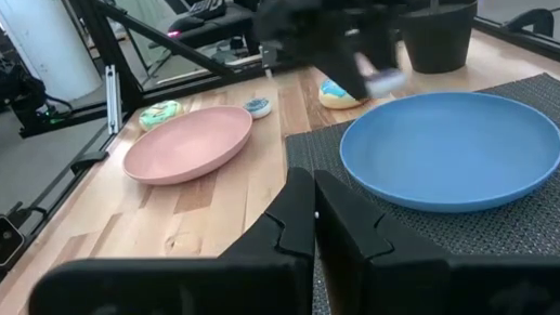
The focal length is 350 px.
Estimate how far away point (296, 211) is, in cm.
7.7
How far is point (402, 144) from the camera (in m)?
0.388
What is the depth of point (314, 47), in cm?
29.7
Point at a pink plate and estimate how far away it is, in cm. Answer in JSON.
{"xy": [192, 145], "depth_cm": 53.3}
